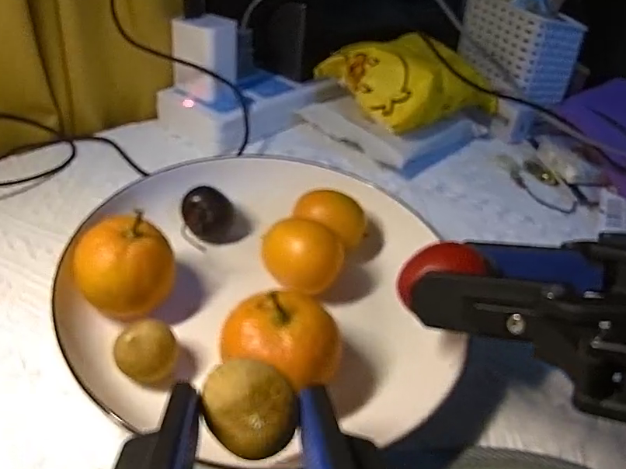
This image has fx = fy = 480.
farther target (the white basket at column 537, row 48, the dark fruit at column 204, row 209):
The white basket.
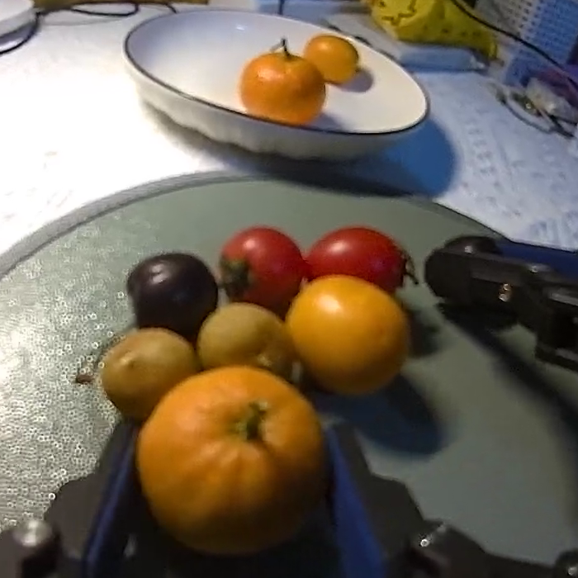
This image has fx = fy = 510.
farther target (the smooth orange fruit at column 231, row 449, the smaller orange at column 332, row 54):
The smaller orange.
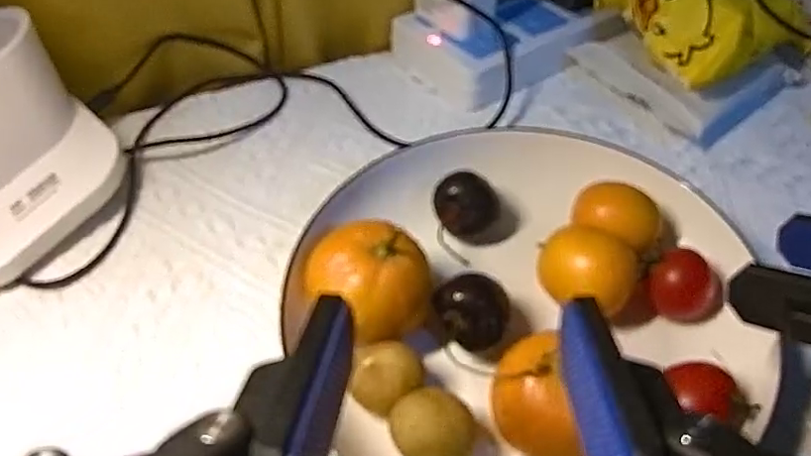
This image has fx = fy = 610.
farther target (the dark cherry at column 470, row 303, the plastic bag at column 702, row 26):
The plastic bag.
